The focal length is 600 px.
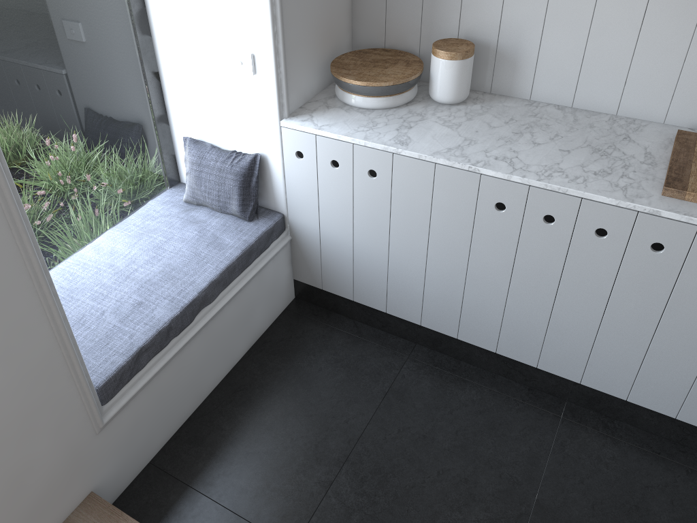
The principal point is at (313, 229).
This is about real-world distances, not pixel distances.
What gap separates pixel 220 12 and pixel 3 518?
1.69m

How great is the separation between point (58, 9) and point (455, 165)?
55.2 inches

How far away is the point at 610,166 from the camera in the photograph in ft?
6.16

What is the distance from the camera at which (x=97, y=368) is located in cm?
185

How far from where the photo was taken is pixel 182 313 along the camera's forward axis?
81.1 inches

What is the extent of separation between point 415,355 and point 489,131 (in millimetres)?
943

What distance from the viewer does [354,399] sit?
90.1 inches

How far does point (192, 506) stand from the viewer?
77.6 inches

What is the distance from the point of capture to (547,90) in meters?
2.24

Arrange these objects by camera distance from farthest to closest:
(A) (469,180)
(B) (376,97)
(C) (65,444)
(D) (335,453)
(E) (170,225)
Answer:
(E) (170,225) > (B) (376,97) > (D) (335,453) > (A) (469,180) > (C) (65,444)

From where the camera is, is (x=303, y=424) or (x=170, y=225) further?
(x=170, y=225)

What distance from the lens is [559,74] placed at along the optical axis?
2184 millimetres

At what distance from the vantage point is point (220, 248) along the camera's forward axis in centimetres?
231

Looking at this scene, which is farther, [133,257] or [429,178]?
[133,257]

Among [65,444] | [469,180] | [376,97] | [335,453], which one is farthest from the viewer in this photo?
[376,97]

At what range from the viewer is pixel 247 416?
2246mm

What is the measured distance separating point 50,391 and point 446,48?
5.61 ft

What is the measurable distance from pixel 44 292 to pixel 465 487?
4.75 feet

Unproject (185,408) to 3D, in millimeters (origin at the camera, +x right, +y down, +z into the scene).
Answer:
(-471, 663, 2219)

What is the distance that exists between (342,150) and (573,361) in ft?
3.64

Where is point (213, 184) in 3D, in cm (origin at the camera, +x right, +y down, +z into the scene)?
(-41, -18, 244)

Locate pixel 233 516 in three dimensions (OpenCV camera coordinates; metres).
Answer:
(-0.26, 0.92, 1.94)
